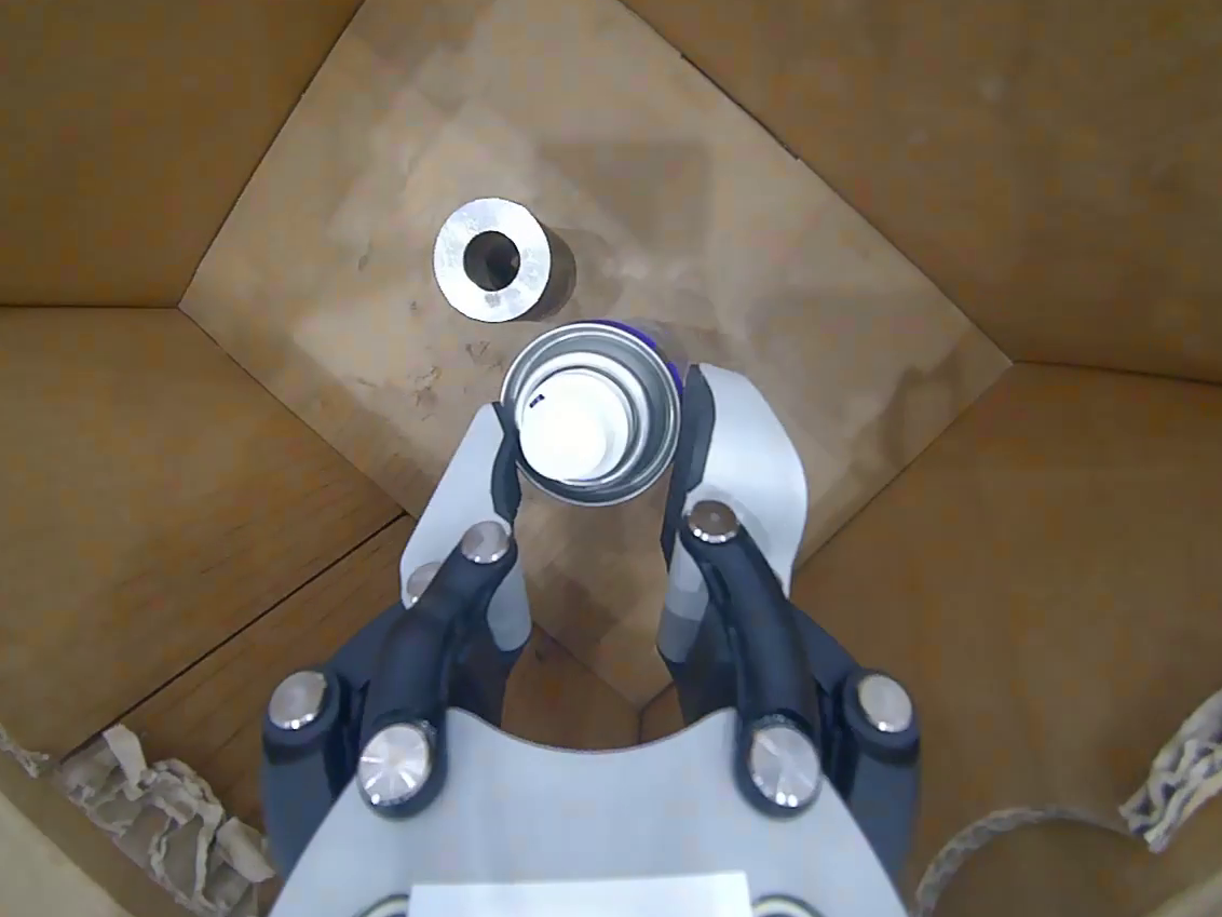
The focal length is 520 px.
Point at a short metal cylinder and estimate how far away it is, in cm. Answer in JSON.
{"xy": [498, 265], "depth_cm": 19.1}
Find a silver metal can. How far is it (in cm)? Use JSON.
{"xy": [594, 403], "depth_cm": 10.5}
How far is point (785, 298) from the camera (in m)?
0.210
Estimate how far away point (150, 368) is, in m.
0.209
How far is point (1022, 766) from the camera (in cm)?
9.7
